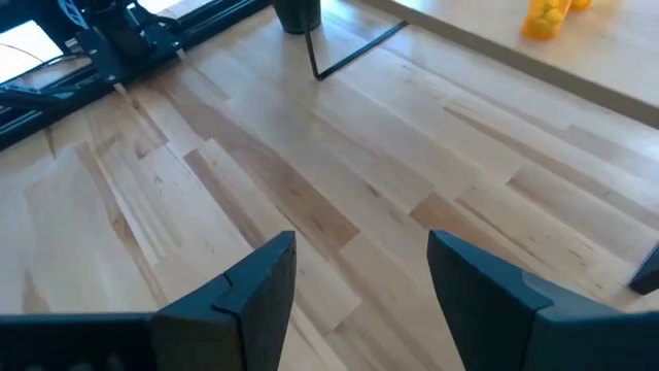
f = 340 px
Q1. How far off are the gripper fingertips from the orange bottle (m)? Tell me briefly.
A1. I estimate 0.200 metres.

